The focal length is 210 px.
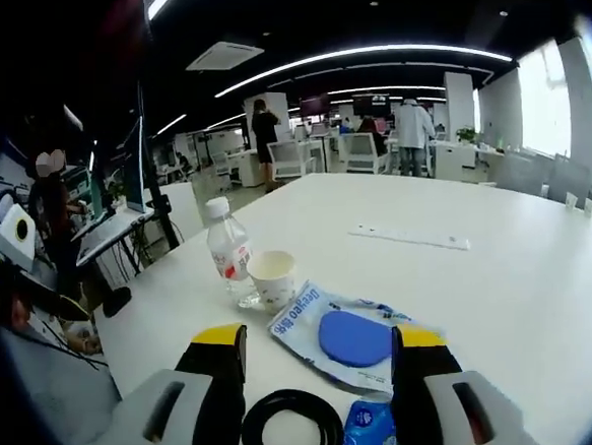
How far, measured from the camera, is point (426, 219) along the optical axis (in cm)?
49.6

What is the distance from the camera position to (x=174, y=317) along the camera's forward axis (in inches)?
12.58

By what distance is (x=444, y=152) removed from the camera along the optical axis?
2278 mm

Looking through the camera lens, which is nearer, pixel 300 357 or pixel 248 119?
pixel 300 357

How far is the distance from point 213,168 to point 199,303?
5.330 metres

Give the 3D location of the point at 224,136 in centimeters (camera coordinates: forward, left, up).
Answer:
(528.5, 195.8, 233.3)

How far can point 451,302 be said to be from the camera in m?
0.246

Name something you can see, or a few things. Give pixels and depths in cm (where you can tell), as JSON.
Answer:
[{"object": "thin white strip", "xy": [408, 237], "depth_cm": 43.8}, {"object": "bottle", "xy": [228, 259], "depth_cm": 28.7}, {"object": "office", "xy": [332, 139]}, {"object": "table", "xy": [510, 292]}]

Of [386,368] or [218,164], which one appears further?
[218,164]

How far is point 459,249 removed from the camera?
35.4cm

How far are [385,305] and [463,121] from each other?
570.8 cm

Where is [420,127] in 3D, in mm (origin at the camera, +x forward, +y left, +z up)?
(2110, -1485, 1194)

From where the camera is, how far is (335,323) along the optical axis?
0.849 ft

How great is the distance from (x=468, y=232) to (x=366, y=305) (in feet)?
1.180

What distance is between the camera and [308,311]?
285 millimetres

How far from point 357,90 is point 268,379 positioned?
6.176 meters

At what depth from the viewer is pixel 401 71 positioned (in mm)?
4072

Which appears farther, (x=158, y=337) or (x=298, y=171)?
(x=298, y=171)
